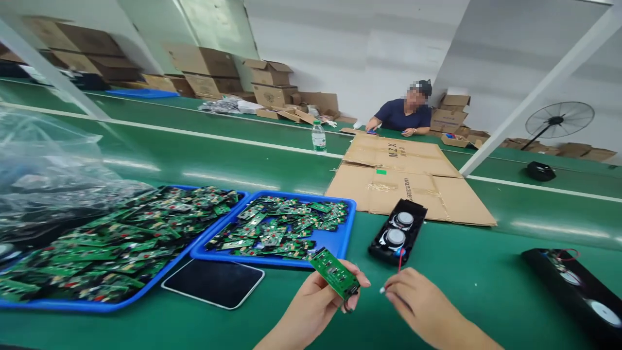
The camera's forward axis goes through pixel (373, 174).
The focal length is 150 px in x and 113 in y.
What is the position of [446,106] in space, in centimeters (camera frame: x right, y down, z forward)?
(126.0, -157.0, 266.2)

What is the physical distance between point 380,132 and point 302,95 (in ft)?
7.593

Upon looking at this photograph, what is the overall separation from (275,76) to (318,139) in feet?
9.455

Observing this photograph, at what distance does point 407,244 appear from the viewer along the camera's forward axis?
0.418m

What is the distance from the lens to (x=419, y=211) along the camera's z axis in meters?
0.486

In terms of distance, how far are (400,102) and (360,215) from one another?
4.512ft

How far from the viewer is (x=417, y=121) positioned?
1464mm

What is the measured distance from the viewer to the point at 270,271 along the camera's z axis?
350 millimetres

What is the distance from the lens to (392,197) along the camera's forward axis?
61.4 centimetres

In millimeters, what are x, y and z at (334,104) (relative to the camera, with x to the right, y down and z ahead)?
(-767, -1798, 2986)

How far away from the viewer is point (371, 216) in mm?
526

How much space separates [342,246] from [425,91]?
1.499 m

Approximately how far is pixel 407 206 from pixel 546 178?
123.7 cm

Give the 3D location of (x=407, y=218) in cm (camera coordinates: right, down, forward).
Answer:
(10.3, 17.8, 46.9)

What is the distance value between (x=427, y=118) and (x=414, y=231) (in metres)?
1.385

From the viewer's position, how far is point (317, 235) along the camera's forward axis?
1.427 ft

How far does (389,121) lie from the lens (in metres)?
1.554

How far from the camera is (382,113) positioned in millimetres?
1512
